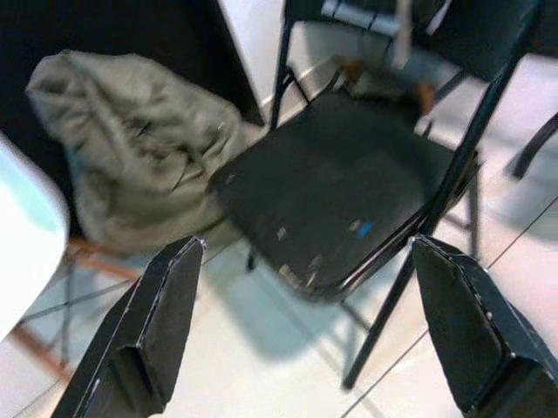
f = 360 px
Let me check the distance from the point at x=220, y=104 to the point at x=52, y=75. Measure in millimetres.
404
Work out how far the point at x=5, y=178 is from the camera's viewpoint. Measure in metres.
0.710
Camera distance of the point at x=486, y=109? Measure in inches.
17.9
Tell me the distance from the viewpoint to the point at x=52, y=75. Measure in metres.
0.851
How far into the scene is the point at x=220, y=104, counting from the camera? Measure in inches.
37.3
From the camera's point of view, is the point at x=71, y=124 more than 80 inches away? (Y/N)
N.
